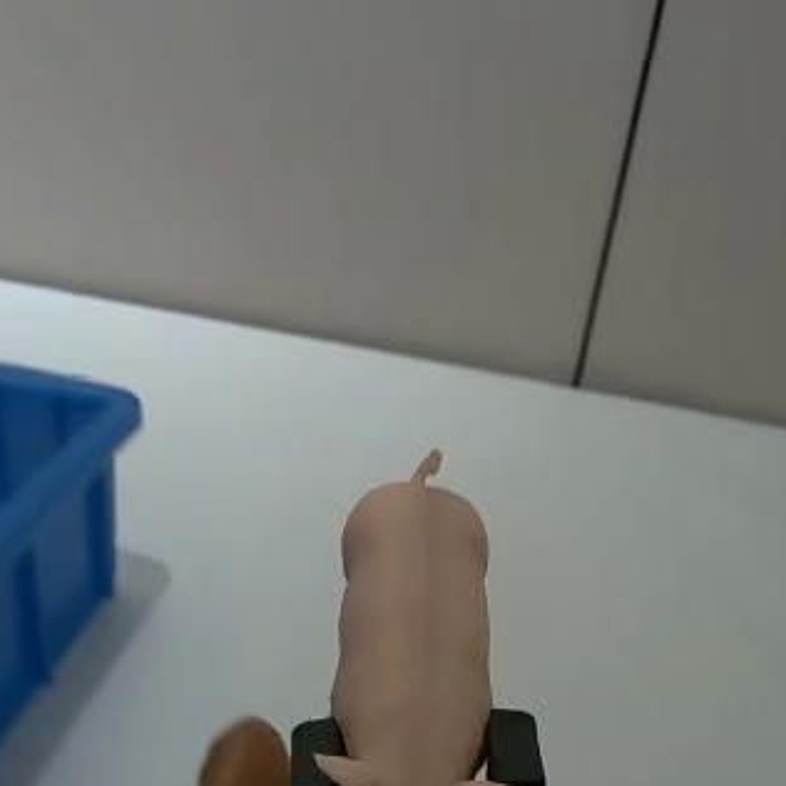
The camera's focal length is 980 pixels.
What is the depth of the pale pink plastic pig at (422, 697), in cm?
16.9
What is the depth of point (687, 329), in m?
0.538
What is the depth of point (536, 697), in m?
0.339
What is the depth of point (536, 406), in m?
0.528
